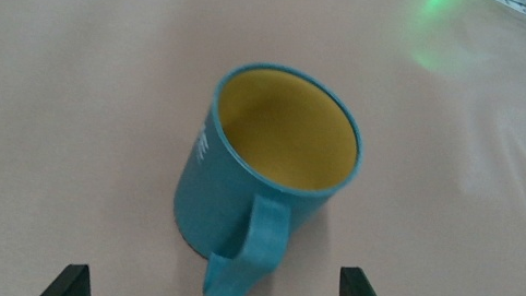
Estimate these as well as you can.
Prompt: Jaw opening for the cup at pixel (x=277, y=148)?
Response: 6.6 centimeters

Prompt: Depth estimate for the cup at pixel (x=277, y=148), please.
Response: 26.5 centimeters

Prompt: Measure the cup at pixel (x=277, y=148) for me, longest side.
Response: 11.9 centimeters

